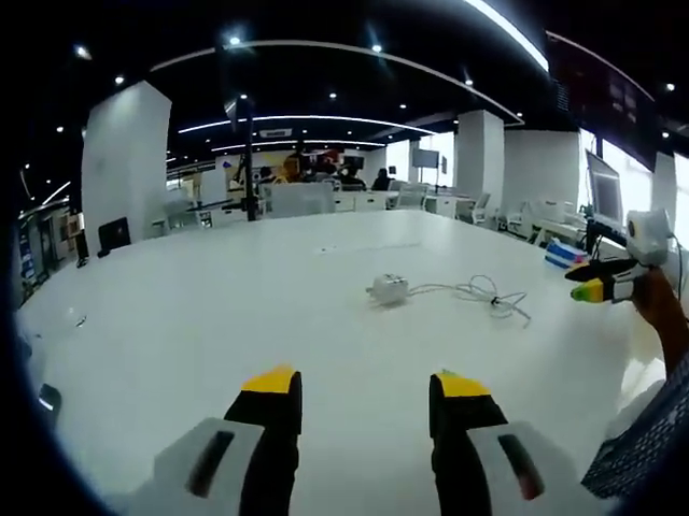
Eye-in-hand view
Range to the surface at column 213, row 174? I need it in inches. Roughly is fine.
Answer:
75
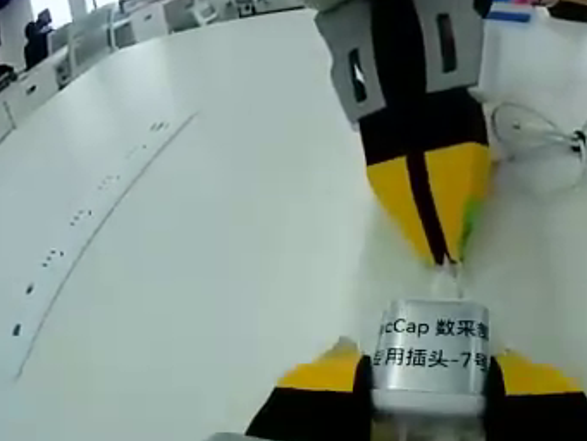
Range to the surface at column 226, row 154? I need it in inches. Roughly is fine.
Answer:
11
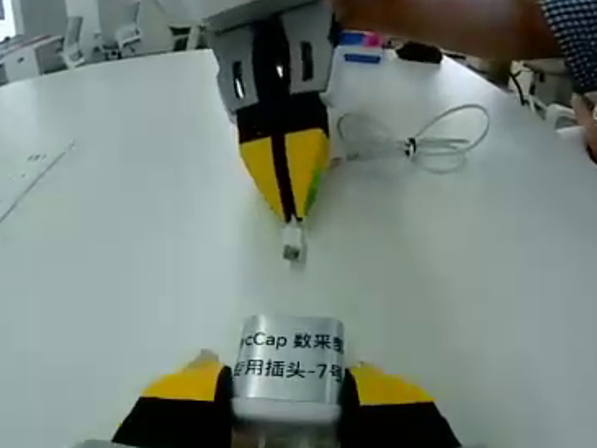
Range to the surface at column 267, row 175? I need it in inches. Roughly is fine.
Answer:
8
